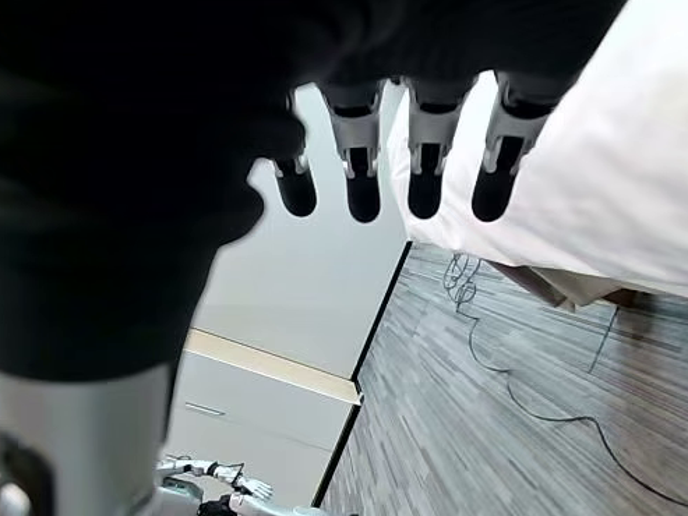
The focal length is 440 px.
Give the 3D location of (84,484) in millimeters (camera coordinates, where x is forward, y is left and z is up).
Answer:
(70, 42, -37)

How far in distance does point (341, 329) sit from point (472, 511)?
1632mm

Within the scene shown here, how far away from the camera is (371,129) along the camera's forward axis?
15.1cm

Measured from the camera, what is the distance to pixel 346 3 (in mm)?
63

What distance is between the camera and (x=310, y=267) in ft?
8.687

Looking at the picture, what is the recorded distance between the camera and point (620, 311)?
93.6 centimetres

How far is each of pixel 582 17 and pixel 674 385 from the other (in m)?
0.903

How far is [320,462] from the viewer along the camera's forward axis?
245.5 centimetres

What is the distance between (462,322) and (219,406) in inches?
59.26

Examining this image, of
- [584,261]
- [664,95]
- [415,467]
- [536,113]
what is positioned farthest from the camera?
[415,467]

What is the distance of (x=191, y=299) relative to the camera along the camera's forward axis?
0.071 m

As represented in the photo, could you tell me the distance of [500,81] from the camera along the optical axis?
10.7 centimetres

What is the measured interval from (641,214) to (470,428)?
45.66 inches

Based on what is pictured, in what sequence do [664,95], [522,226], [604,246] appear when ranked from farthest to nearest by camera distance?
[522,226] > [604,246] > [664,95]

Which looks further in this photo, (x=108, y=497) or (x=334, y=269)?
(x=334, y=269)

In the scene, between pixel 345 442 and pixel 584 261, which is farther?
pixel 345 442

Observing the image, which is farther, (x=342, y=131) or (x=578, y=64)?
(x=342, y=131)

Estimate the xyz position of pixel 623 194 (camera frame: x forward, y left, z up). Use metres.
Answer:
(0.298, -0.189, 0.042)

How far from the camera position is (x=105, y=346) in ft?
0.208

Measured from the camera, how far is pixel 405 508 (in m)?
1.481

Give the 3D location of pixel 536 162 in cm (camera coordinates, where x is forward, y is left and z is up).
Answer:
(39.2, -17.1, 8.4)

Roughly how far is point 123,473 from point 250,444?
103.40 inches

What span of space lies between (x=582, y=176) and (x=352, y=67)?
0.306m
